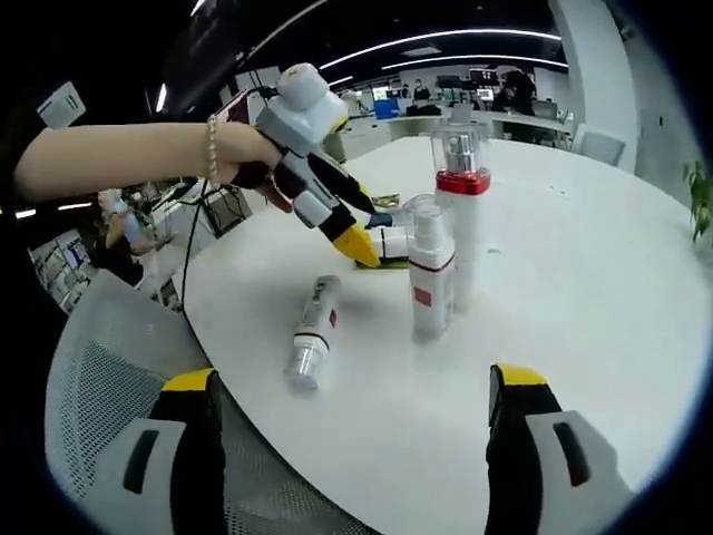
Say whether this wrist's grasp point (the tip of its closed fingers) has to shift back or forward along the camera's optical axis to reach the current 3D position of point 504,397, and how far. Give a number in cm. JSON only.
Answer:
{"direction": "back", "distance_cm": 6.2}

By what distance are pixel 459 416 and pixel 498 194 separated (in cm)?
40.9

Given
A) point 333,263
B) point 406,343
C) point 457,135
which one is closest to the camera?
point 457,135

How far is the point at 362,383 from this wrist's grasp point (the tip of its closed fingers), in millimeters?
69

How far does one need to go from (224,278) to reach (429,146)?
84.6 cm

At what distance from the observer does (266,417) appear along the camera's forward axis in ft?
0.558

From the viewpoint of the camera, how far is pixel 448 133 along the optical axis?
13.3 cm

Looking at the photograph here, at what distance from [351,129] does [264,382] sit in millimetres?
3089

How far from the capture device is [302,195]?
18.7cm

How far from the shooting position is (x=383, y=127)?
2.344 meters

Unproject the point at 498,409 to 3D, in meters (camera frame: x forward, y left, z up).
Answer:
(0.065, -0.055, -0.054)

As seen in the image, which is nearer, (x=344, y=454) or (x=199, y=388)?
(x=199, y=388)

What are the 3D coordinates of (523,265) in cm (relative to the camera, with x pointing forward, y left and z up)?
(23.3, -20.6, 0.3)

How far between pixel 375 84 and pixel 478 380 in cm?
615.6

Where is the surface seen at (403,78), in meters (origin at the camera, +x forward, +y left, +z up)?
(4.209, -1.203, 4.548)

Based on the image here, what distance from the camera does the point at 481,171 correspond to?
0.469ft

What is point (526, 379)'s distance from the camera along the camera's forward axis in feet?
0.228

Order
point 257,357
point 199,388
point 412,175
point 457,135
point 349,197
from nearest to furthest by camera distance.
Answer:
point 199,388
point 457,135
point 257,357
point 349,197
point 412,175

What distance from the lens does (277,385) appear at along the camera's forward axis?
196 millimetres

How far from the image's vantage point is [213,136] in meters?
0.158

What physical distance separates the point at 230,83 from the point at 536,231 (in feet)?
3.258

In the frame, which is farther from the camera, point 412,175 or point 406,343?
point 412,175

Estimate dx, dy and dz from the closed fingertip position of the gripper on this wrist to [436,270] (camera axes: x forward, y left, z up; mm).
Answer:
(22, -43, 54)

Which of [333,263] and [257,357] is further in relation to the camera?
[333,263]

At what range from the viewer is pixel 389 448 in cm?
13.3

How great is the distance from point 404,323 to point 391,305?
1.11 inches

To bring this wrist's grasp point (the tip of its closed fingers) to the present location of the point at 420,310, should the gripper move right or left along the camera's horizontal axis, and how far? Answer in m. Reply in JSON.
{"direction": "right", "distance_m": 0.043}
